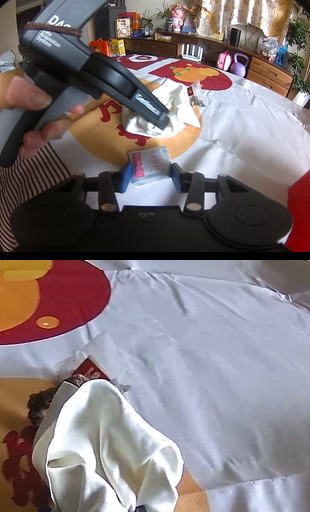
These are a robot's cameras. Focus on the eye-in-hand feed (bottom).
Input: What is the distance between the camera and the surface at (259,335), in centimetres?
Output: The picture puts the surface at (259,335) at a depth of 34.8 centimetres.
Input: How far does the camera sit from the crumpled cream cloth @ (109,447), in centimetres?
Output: Seen from the camera, the crumpled cream cloth @ (109,447) lies at a depth of 14.1 centimetres.
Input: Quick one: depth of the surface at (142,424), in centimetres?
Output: The distance between the lens and the surface at (142,424) is 14.6 centimetres.
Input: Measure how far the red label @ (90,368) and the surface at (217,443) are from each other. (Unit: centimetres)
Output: The surface at (217,443) lies at a distance from the red label @ (90,368) of about 9.3 centimetres.
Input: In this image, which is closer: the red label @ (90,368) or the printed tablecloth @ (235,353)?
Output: From the camera's viewpoint, the closer of the red label @ (90,368) and the printed tablecloth @ (235,353) is the red label.
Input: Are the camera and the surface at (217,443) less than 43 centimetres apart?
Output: yep
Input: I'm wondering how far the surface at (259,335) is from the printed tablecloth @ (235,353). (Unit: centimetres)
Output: Straight-line distance, the printed tablecloth @ (235,353) to the surface at (259,335): 5.9 centimetres.
